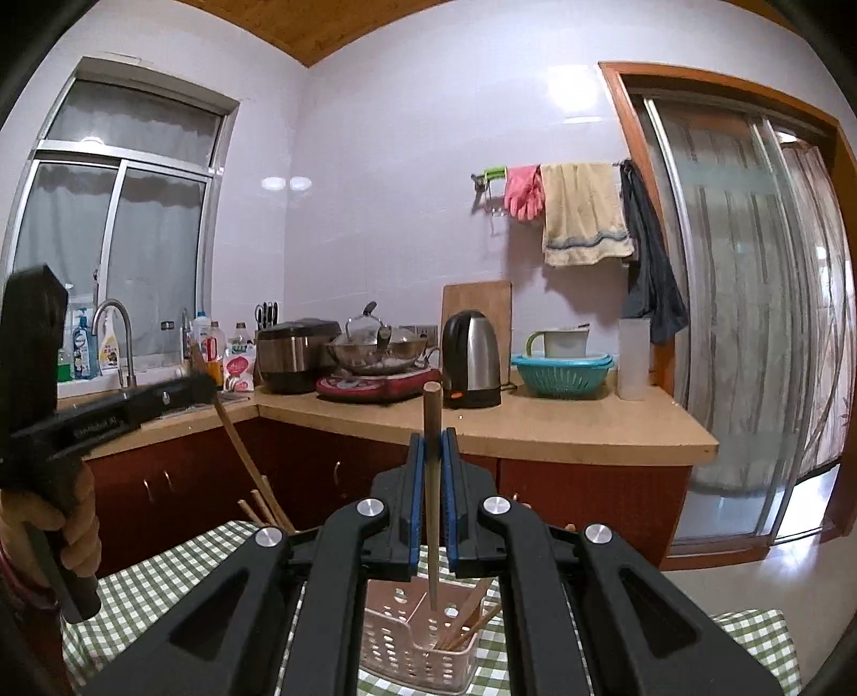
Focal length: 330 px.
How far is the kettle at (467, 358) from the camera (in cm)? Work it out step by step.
Real size ~ 14.2 cm
Edges: (442, 359), (499, 358)
Size in pixels = sqrt((499 - 442)**2 + (359 - 358)**2) = 57 px
Depth = focal length * real size / size in pixels = 330 * 14.2 / 57 = 82.2 cm
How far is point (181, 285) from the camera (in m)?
1.26
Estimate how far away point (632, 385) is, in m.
0.75
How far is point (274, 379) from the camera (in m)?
1.01
